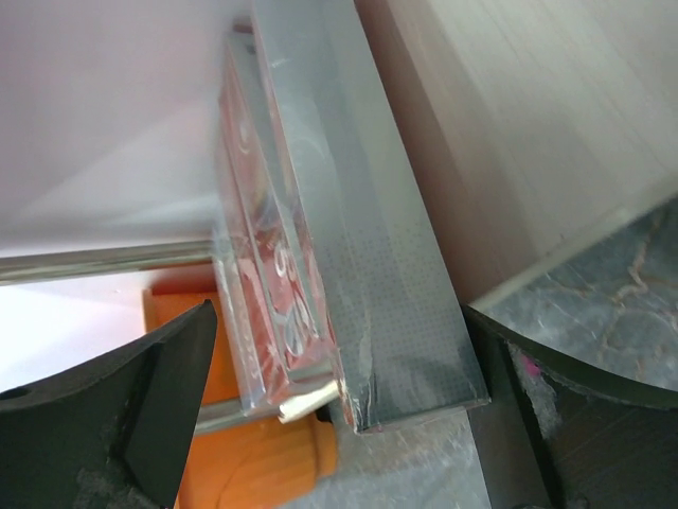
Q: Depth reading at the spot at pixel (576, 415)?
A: about 7.1 centimetres
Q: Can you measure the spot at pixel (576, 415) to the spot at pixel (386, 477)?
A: about 31.7 centimetres
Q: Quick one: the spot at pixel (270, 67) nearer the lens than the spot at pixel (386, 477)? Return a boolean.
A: true
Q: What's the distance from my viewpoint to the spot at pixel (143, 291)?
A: about 45.2 centimetres
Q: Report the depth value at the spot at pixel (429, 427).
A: about 28.3 centimetres
